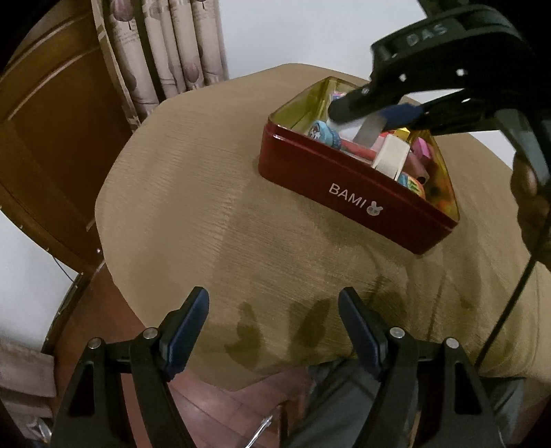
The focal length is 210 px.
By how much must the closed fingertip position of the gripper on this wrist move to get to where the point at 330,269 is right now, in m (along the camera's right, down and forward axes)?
(0.043, -0.005, 0.026)

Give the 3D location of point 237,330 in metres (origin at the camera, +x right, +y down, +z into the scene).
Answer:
(-0.028, 0.077, 0.151)

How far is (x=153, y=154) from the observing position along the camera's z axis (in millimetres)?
226

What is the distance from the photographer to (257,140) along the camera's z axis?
21.6cm

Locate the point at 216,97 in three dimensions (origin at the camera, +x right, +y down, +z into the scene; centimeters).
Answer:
(-9.4, -21.6, 28.4)

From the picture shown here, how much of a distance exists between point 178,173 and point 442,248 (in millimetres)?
301

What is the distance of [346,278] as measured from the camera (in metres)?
0.15

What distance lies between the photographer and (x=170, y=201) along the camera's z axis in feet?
0.64

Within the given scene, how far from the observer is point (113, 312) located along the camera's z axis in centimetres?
67.2

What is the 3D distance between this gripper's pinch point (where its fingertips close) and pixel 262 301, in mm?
30

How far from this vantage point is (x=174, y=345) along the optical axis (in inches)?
2.61

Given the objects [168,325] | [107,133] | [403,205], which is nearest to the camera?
[168,325]

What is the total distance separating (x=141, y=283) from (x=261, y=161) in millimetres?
169

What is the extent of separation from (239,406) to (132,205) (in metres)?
0.70

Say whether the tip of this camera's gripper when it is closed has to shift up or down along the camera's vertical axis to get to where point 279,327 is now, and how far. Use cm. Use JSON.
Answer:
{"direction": "down", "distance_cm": 3.8}

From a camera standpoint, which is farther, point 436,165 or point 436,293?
point 436,165

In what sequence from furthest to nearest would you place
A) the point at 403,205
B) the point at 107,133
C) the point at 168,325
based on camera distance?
the point at 107,133, the point at 403,205, the point at 168,325

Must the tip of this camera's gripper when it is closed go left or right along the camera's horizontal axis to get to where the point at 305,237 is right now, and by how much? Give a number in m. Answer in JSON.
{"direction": "right", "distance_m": 0.025}

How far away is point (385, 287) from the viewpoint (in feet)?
0.50

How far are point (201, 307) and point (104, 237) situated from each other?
22.7 cm

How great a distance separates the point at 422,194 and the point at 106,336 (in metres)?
1.10

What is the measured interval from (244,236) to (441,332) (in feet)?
0.67

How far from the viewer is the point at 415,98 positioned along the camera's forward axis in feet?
1.40

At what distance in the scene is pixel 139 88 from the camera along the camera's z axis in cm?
47.0

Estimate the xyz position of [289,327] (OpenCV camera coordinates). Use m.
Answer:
(0.012, 0.072, 0.147)

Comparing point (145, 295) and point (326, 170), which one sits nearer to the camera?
point (326, 170)

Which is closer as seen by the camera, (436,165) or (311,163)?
(311,163)
